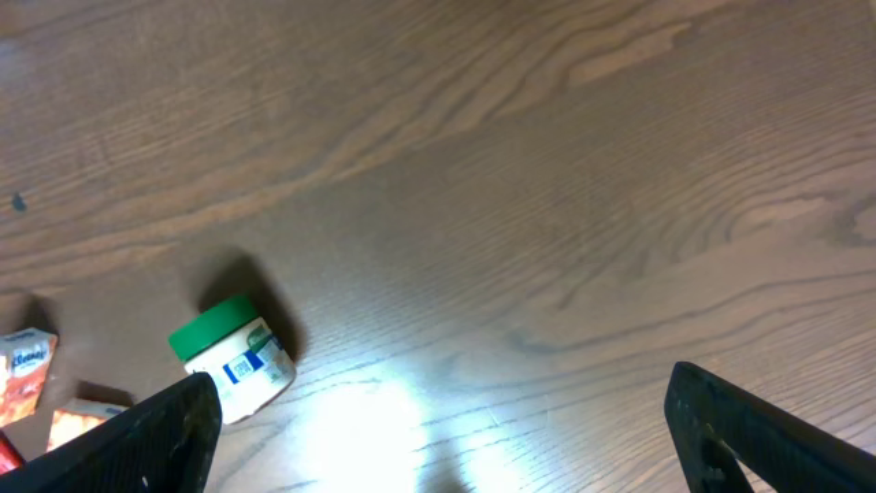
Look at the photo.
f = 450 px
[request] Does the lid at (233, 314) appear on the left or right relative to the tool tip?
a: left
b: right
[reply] a
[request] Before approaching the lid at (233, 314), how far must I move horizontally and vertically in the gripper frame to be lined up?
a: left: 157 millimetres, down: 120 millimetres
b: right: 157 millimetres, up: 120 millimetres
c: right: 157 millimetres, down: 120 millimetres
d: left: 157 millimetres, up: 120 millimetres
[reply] a
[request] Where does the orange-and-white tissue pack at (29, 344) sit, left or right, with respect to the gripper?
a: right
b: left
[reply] b
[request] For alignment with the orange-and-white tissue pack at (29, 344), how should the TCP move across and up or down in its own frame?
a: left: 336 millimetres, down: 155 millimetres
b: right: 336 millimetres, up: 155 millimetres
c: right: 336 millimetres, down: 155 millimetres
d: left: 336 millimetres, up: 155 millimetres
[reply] a
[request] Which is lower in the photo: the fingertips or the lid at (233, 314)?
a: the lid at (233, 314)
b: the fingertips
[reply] b
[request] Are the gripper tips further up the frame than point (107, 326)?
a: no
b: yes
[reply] a
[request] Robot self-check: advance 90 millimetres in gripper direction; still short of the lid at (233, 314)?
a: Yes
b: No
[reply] a
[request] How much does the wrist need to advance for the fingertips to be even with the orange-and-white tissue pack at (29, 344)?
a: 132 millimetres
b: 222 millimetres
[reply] b
